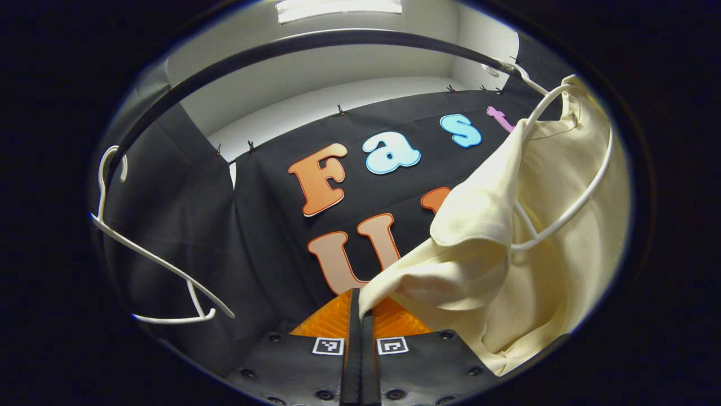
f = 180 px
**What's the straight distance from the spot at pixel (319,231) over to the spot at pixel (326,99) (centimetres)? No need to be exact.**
approx. 144cm

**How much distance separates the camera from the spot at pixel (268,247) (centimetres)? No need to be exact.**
approx. 67cm

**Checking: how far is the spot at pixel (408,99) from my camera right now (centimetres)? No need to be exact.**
approx. 87cm

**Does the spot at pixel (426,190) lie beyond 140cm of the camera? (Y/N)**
N

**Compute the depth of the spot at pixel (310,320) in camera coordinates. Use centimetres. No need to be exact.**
approx. 8cm

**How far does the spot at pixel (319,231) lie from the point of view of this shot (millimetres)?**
approx. 667mm

